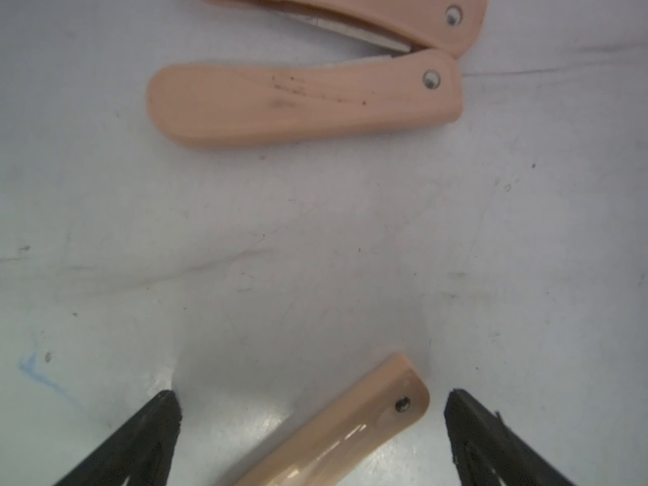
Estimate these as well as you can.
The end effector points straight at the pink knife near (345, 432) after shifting 1.4 cm to the right and 1.1 cm down.
